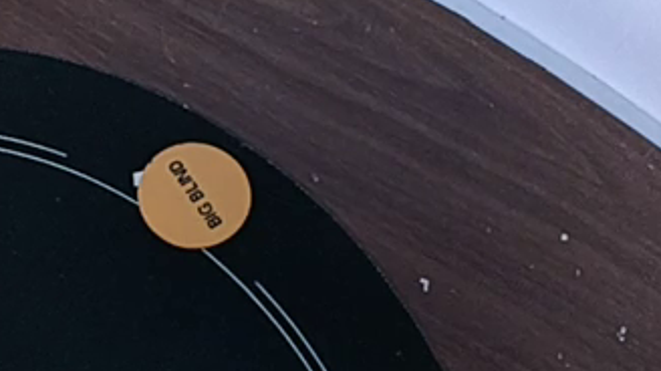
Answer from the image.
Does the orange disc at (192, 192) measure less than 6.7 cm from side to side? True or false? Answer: true
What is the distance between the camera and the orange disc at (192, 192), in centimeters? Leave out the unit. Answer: 28.5
